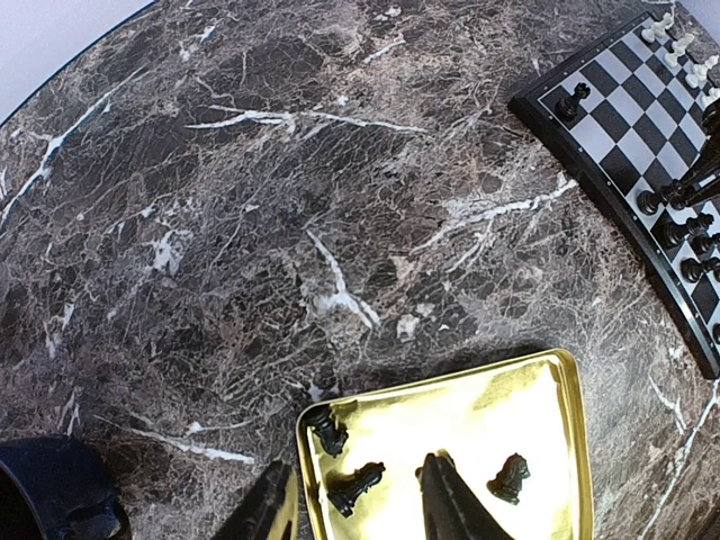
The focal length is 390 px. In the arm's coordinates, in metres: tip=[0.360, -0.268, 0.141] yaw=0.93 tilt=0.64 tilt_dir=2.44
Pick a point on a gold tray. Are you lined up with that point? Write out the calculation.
Gold tray: pixel (488, 413)
Going straight down, the gripper lands at: (348, 412)
Offset right in the image ≈ 0.085 m
Offset up in the image ≈ -0.005 m
Image right, in the arm's axes = (cos(yaw), sin(yaw)) = (cos(0.93), sin(0.93)) = (0.598, 0.802)
Image up, in the arm's axes = (-sin(yaw), cos(yaw)) = (-0.802, 0.598)
Move = offset right × image right + offset up × image up = 0.085 × (0.598, 0.802) + (-0.005) × (-0.802, 0.598) = (0.055, 0.065) m
New position = tip + move = (0.360, -0.268) + (0.055, 0.065) = (0.415, -0.203) m
Length of the move = √(0.055² + 0.065²) = 0.085 m
Lined up (within 0.02 m)? 0.085 ≥ 0.02, so no
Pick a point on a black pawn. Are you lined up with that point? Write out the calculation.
Black pawn: pixel (566, 107)
Going straight down, the gripper lands at: (348, 412)
Offset right in the image ≈ 0.161 m
Offset up in the image ≈ 0.199 m
Image right, in the arm's axes = (cos(yaw), sin(yaw)) = (cos(0.93), sin(0.93)) = (0.598, 0.802)
Image up, in the arm's axes = (-sin(yaw), cos(yaw)) = (-0.802, 0.598)
Move = offset right × image right + offset up × image up = 0.161 × (0.598, 0.802) + 0.199 × (-0.802, 0.598) = (-0.063, 0.248) m
New position = tip + move = (0.360, -0.268) + (-0.063, 0.248) = (0.297, -0.020) m
Length of the move = √((-0.063)² + 0.248²) = 0.256 m
Lined up (within 0.02 m)? 0.256 ≥ 0.02, so no
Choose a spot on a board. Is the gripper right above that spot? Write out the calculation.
Board: pixel (636, 137)
Going straight down, the gripper lands at: (348, 412)
Offset right in the image ≈ 0.232 m
Offset up in the image ≈ 0.186 m
Image right, in the arm's axes = (cos(yaw), sin(yaw)) = (cos(0.93), sin(0.93)) = (0.598, 0.802)
Image up, in the arm's axes = (-sin(yaw), cos(yaw)) = (-0.802, 0.598)
Move = offset right × image right + offset up × image up = 0.232 × (0.598, 0.802) + 0.186 × (-0.802, 0.598) = (-0.010, 0.297) m
New position = tip + move = (0.360, -0.268) + (-0.010, 0.297) = (0.350, 0.029) m
Length of the move = √((-0.010)² + 0.297²) = 0.297 m
Lined up (within 0.02 m)? 0.297 ≥ 0.02, so no
